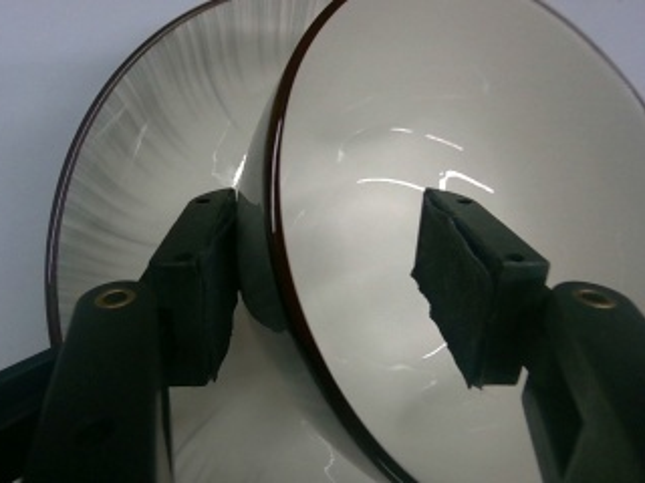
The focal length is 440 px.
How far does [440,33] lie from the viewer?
11.3 centimetres

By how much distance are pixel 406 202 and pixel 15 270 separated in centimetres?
12.5

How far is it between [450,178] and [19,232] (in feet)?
0.453

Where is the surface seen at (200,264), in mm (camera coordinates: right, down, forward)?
(-20, 4, 70)

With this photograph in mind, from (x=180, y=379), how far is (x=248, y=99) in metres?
0.095

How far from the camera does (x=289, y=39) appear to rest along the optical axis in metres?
0.142

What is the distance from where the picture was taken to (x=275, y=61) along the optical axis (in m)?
0.142

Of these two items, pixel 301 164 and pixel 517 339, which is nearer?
pixel 517 339

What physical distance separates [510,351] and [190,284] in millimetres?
56

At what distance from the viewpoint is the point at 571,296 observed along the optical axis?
7.0 centimetres

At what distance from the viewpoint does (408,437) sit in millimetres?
139

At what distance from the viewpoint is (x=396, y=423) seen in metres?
0.139

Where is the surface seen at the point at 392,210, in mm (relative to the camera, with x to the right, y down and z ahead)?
(25, -11, 161)

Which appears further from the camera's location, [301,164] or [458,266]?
[301,164]

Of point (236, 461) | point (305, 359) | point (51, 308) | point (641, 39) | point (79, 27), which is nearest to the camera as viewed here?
point (305, 359)

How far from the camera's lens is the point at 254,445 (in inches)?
4.43

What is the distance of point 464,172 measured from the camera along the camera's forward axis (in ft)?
0.523

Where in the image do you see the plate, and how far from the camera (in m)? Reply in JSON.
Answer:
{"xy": [136, 190], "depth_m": 0.114}
